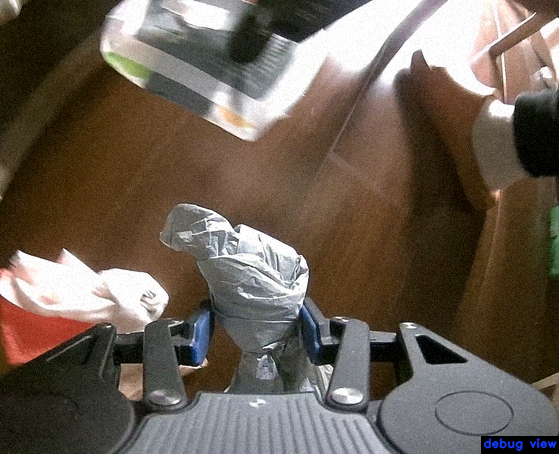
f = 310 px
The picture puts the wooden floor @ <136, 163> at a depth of 27 centimeters.
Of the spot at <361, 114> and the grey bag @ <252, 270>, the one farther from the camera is the spot at <361, 114>.
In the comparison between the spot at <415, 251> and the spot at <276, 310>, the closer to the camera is the spot at <276, 310>.
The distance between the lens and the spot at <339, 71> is 37 centimeters.
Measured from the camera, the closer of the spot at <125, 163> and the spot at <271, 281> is the spot at <271, 281>.
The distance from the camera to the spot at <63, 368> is 6 centimeters.
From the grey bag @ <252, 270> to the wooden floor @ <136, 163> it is 21 centimeters.
